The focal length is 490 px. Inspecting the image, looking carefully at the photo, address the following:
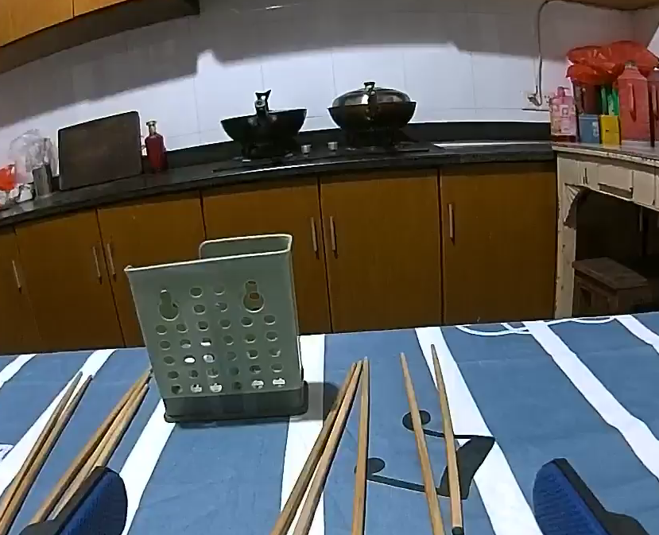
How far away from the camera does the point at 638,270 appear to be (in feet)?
3.974

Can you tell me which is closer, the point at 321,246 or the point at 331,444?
the point at 331,444

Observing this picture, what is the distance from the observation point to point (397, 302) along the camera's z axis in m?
1.629

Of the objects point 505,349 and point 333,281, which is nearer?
point 505,349

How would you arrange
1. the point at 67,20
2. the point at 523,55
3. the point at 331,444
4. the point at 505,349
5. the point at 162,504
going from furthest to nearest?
the point at 523,55 > the point at 67,20 > the point at 505,349 > the point at 331,444 > the point at 162,504

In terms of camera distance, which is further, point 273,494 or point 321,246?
point 321,246

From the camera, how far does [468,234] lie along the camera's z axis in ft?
5.117

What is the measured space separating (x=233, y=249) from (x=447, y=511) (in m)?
0.274

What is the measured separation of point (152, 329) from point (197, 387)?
0.209ft

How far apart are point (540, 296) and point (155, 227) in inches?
52.66

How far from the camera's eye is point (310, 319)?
1.646 meters

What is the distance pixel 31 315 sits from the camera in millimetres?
1636

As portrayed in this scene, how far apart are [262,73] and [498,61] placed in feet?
3.306

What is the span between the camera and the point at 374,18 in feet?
6.214

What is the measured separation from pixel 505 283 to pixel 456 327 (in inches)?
45.24

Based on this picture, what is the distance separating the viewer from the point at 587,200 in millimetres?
1458

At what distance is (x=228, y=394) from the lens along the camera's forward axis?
39.9 centimetres

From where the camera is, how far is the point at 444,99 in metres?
1.977

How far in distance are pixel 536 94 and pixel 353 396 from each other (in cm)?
199.1

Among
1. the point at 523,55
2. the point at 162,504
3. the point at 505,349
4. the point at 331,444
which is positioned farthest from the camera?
the point at 523,55

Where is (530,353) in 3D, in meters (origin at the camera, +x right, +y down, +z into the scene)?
(0.209, 0.085, 0.474)

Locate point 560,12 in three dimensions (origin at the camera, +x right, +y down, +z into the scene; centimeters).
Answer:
(103.6, -120.2, 185.3)

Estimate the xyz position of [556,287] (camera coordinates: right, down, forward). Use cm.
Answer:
(76.9, 5.2, 154.6)
